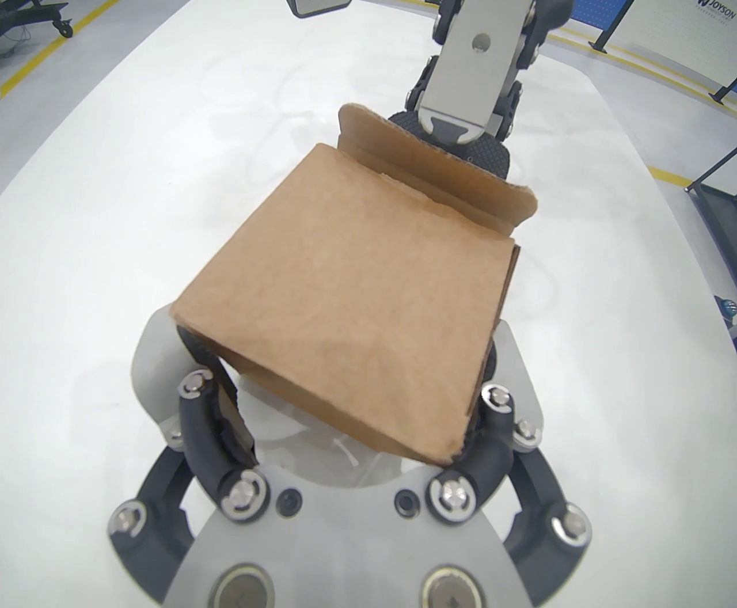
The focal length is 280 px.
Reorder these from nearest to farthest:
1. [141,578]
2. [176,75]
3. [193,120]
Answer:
[141,578] < [193,120] < [176,75]

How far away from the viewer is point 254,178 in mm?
197

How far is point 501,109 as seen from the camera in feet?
0.394

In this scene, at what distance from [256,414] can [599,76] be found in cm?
308.7

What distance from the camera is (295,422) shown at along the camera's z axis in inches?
5.11

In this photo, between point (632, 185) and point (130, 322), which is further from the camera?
point (632, 185)

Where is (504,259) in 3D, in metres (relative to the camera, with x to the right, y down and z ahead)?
(0.056, -0.018, 0.099)

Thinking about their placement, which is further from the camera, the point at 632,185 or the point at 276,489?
the point at 632,185

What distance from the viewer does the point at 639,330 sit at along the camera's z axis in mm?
190

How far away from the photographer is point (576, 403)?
0.156m

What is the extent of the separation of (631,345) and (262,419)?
24.7 cm

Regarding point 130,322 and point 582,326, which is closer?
point 130,322

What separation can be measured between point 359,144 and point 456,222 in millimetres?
46

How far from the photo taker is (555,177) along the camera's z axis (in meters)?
0.257

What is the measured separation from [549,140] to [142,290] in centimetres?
40.1

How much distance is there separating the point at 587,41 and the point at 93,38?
3664mm

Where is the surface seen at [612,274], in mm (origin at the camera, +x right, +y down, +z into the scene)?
(209, -28, 211)

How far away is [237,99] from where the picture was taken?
23.5 centimetres

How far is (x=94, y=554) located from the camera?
9.4cm

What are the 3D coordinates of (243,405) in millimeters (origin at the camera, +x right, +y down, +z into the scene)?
(-51, 46, 130)

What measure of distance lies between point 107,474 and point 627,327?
320mm

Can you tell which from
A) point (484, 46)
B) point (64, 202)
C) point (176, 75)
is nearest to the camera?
point (484, 46)

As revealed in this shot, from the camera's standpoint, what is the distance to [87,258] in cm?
15.2
